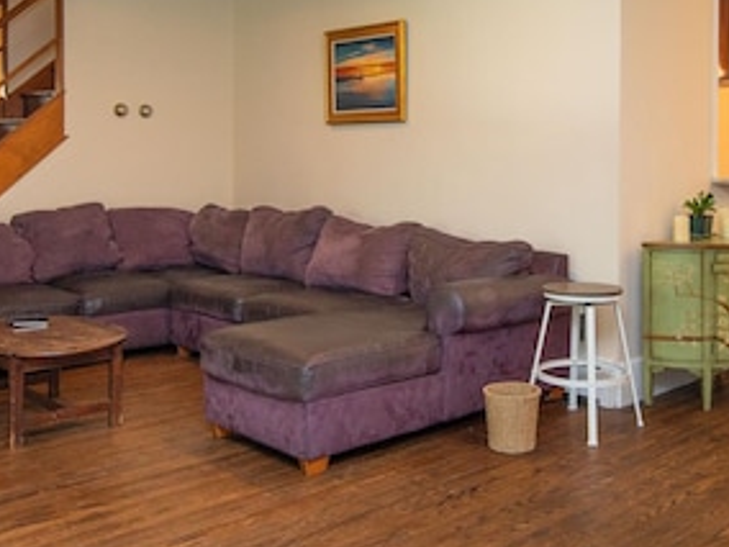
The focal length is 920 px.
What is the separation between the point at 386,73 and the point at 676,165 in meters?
1.90

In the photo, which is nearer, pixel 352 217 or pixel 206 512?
pixel 206 512

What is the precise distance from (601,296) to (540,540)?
1.36 meters

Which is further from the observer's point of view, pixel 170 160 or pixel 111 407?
pixel 170 160

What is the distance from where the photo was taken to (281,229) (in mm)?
5904

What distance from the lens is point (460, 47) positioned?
5.18 meters

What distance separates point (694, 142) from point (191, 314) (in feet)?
10.3

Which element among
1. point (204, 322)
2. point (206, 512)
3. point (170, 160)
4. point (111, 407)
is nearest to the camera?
point (206, 512)

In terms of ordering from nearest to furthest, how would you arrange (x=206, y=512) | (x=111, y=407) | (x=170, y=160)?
(x=206, y=512)
(x=111, y=407)
(x=170, y=160)

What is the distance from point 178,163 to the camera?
6.95m

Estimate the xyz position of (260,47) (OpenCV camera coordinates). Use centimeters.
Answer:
(-76, -168, 683)

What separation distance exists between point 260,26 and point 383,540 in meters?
4.71

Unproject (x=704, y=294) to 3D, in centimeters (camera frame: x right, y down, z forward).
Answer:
(167, 10, 438)

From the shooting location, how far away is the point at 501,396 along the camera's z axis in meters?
3.82

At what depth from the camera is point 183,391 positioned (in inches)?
196

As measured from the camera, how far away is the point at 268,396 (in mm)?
3771

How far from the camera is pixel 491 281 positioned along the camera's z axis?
13.8 ft

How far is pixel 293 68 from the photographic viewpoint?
6.52m

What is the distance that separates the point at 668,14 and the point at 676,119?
0.56 m

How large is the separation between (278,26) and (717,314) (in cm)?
379

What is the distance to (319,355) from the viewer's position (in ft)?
12.0

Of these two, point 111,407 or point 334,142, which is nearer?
point 111,407

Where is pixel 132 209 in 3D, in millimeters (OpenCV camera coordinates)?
(-1576, -455, 6525)
